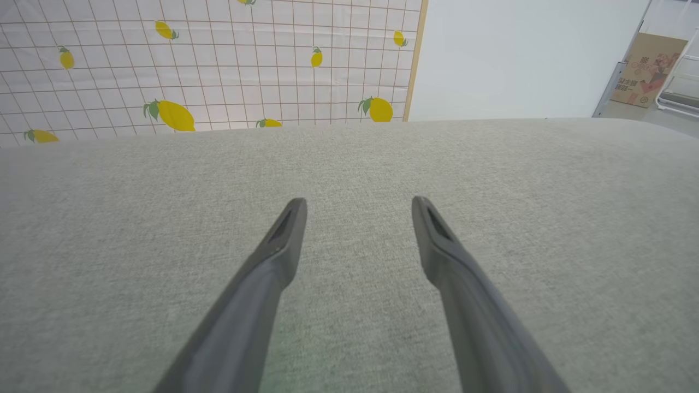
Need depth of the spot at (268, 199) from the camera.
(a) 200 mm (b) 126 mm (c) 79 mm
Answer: (a) 200 mm
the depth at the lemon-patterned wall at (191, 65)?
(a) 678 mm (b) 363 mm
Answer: (a) 678 mm
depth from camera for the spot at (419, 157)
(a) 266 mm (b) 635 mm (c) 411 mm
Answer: (a) 266 mm
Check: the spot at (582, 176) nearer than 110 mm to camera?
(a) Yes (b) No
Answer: (b) No
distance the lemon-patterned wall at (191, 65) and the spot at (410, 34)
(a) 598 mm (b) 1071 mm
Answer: (a) 598 mm
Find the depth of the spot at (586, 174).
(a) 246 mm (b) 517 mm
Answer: (a) 246 mm
